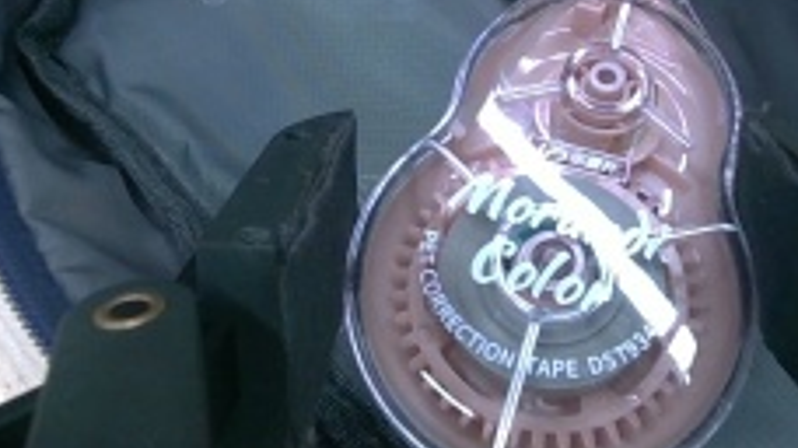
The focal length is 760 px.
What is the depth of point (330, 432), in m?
0.114
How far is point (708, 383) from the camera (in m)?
0.081
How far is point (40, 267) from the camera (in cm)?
12.0
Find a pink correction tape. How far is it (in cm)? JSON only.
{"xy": [547, 302], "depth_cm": 7.9}
